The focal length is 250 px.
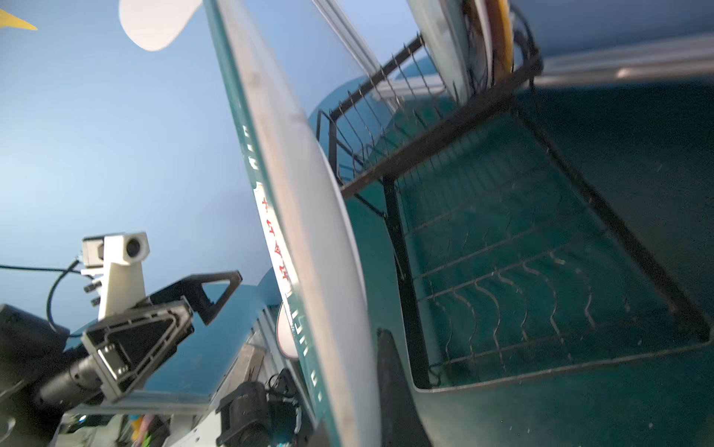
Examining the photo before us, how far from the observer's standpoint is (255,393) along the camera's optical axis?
0.436 meters

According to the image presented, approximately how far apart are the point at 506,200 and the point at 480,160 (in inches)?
4.04

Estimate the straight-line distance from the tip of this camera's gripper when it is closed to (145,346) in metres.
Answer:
0.267

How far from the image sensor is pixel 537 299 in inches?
13.34

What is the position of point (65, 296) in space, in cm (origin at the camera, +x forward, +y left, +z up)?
(51.4, 60.2, -17.8)

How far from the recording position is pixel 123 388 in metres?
0.227

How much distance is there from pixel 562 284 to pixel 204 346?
83.9cm

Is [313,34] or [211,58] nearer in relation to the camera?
[211,58]

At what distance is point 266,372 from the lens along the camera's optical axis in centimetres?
63.0

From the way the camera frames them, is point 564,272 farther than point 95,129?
No

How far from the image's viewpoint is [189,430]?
0.707 meters

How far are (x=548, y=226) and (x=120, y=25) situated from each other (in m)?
0.802

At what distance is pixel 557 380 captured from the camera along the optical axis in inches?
11.59

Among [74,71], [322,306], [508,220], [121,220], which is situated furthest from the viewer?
[121,220]

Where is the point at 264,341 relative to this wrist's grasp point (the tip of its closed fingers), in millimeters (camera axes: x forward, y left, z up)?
(597, 260, -303)

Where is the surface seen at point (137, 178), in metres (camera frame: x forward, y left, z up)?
(0.529, 0.470, 0.049)

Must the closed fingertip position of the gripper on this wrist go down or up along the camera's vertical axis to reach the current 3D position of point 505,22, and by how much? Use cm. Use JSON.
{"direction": "up", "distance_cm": 19.7}

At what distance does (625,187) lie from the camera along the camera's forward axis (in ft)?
1.105

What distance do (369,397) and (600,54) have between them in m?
0.518

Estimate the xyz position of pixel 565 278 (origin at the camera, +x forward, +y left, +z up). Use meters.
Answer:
(0.330, -0.272, -0.092)

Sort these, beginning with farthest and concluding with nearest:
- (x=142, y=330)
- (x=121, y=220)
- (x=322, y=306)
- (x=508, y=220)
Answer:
(x=121, y=220) → (x=508, y=220) → (x=142, y=330) → (x=322, y=306)

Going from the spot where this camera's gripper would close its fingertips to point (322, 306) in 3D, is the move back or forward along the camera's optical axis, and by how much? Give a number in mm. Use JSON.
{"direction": "back", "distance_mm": 33}

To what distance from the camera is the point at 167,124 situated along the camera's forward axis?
533 millimetres

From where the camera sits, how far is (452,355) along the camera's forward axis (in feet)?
1.232

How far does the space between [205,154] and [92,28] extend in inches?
10.13

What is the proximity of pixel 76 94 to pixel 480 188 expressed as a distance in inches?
29.76
